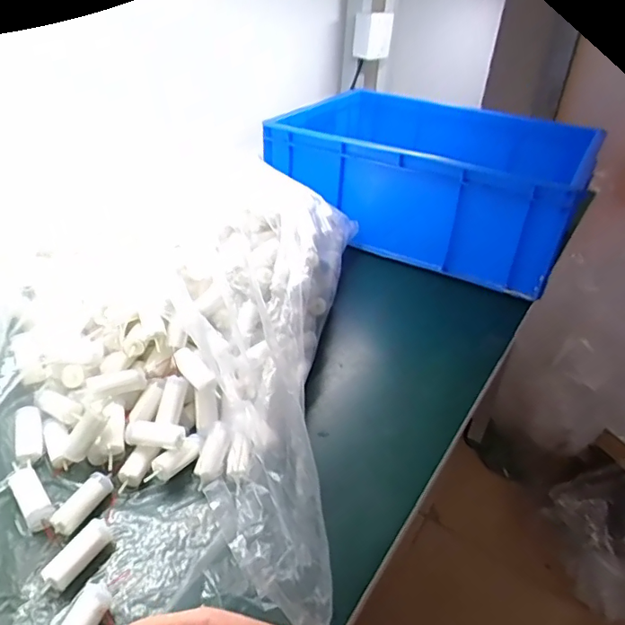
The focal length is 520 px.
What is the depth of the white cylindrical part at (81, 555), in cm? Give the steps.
Endpoints: (107, 525), (48, 586)
True size ≈ 6.2 cm
Size in the image = √((107 - 48)² + (586 - 525)²) = 85 px
Distance from the camera = focal length × true size / size in the image = 520 × 6.2 / 85 = 37.9 cm
